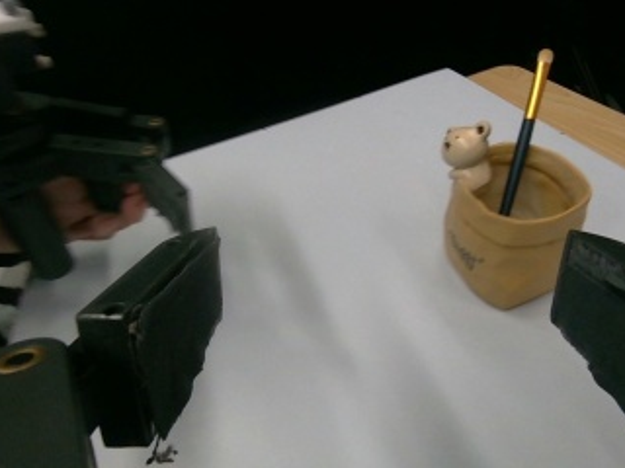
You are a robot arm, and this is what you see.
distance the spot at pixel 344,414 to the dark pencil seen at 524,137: 19cm
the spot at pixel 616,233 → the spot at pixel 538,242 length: 12cm
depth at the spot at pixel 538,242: 22cm
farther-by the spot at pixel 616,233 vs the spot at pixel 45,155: 8cm
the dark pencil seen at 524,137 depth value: 24cm
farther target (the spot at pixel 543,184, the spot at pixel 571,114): The spot at pixel 571,114
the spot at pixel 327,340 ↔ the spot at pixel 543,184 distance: 17cm
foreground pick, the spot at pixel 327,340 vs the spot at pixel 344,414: The spot at pixel 344,414
